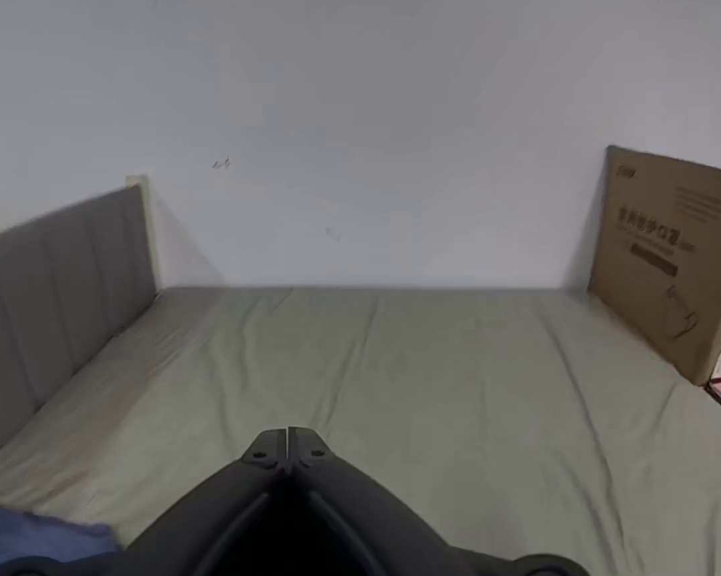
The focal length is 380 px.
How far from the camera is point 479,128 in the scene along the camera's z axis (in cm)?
102.6

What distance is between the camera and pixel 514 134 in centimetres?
103.5

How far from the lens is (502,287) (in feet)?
3.982

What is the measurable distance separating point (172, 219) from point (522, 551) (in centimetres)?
120.3

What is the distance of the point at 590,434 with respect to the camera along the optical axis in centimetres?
58.3

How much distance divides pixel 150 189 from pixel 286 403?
83.7cm

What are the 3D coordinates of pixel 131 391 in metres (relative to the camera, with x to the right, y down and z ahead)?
(-0.444, 0.213, 0.637)

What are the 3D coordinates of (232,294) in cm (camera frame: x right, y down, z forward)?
(-38.5, 2.3, 110.1)

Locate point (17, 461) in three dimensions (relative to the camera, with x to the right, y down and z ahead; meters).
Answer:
(-0.549, 0.306, 0.404)

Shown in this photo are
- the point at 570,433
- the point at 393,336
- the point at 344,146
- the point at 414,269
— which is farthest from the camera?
the point at 414,269

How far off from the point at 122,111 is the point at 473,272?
1.232 m

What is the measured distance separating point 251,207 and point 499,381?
823mm

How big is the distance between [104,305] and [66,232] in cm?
22.7

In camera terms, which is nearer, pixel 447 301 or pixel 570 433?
pixel 570 433

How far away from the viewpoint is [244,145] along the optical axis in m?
1.010

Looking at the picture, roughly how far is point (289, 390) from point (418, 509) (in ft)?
1.093

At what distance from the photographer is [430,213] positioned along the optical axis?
1.114m

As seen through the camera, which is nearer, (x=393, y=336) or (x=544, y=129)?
(x=393, y=336)

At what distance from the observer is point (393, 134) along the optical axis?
102.4cm

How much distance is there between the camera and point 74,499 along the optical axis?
1.246ft

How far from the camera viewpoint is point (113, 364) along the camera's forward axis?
2.342 feet

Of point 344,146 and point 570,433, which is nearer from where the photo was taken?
point 570,433

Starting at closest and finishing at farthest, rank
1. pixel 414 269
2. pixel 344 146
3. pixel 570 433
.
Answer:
pixel 570 433, pixel 344 146, pixel 414 269
